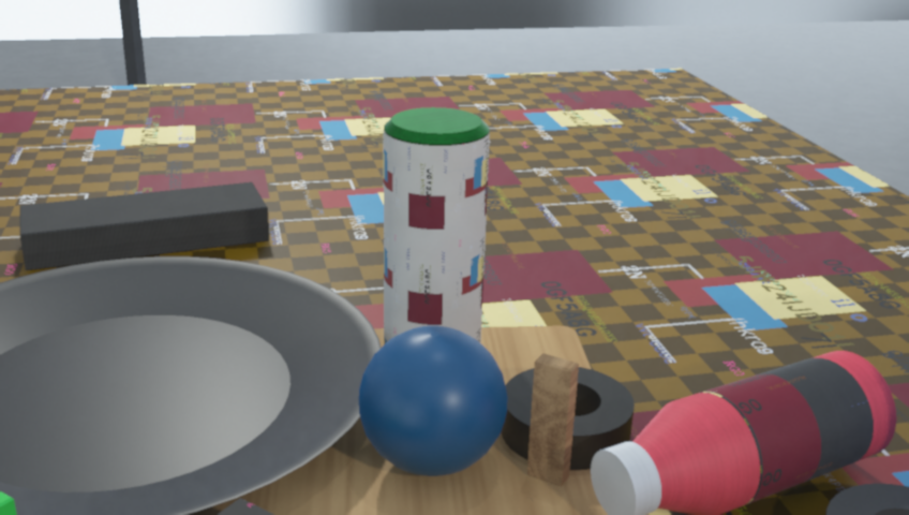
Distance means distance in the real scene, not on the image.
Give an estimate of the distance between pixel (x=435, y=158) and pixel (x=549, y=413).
13.3 cm
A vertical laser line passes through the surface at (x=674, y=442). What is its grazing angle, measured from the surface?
60°
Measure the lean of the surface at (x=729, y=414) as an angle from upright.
72°
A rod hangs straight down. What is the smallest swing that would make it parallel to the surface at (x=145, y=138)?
90°
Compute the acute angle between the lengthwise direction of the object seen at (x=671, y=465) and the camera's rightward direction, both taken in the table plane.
29°
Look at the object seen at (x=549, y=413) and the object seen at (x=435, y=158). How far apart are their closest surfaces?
8.6 cm
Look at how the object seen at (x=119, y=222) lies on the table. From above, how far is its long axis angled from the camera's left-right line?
21°
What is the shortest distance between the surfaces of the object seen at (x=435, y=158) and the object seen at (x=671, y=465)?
12.0 cm
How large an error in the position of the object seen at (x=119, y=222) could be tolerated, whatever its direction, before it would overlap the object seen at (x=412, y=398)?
25.1 cm
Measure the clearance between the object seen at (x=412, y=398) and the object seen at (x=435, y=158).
4.0 cm
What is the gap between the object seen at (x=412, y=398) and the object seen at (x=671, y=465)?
4.3 cm
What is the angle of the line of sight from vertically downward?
66°
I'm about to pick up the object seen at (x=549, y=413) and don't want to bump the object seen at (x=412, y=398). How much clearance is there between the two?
1.1 cm
